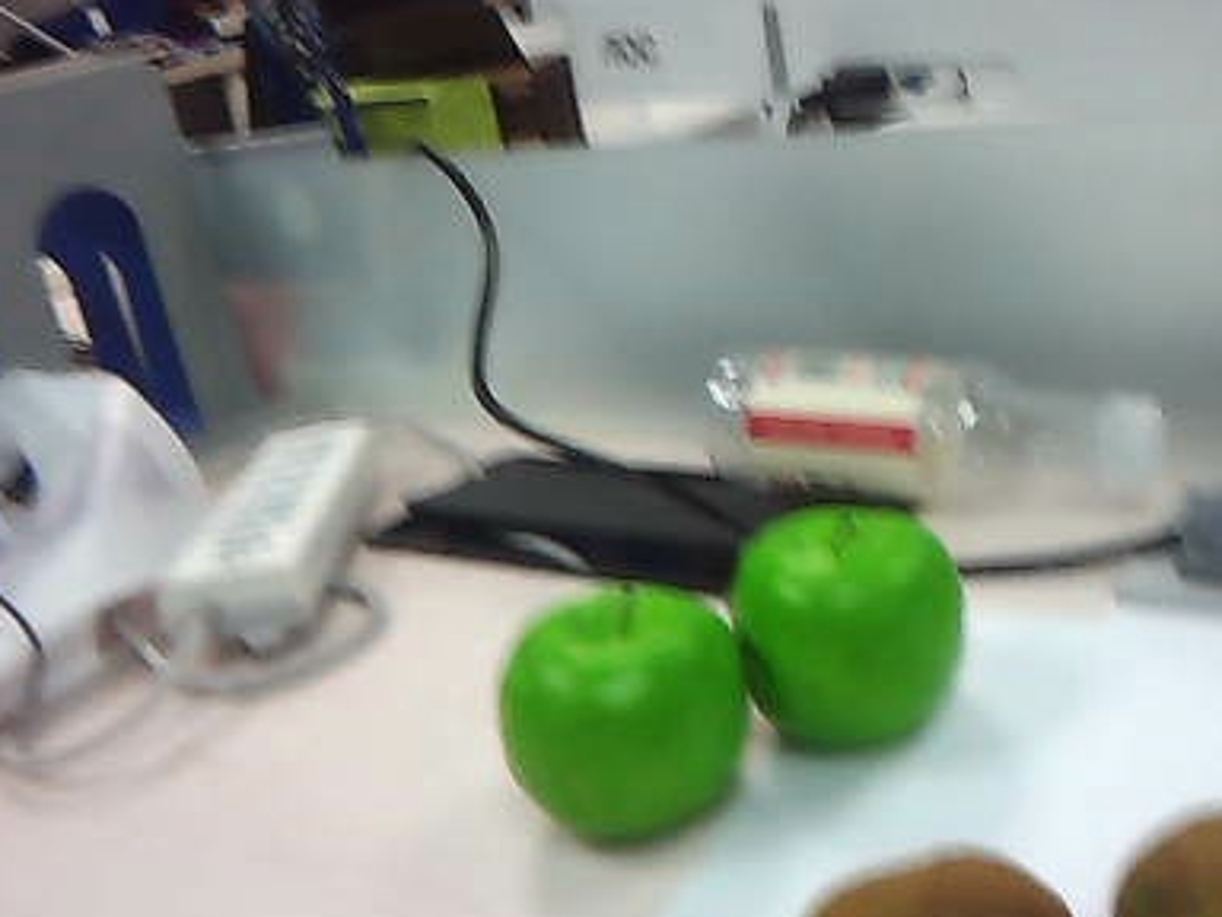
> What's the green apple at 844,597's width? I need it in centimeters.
About 7.2 centimeters.
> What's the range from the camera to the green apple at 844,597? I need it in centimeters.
45.5 centimeters.
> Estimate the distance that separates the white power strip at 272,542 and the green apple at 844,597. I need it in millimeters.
300 millimeters
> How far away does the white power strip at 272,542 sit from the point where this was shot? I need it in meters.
About 0.636 meters from the camera.
